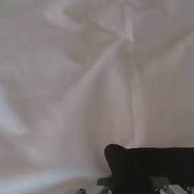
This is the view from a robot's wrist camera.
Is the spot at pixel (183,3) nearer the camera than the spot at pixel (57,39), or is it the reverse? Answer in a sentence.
Between the spot at pixel (57,39) and the spot at pixel (183,3), the nearer to the camera turns out to be the spot at pixel (57,39).
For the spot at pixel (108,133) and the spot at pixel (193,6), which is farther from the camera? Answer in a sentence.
Between the spot at pixel (108,133) and the spot at pixel (193,6), the more distant from the lens is the spot at pixel (193,6).
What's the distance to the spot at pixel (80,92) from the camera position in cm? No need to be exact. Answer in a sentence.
The depth of the spot at pixel (80,92) is 27 cm.
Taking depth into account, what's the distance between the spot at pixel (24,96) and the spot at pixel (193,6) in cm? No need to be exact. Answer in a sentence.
The actual distance between the spot at pixel (24,96) and the spot at pixel (193,6) is close to 52 cm.
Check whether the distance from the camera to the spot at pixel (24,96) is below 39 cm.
yep
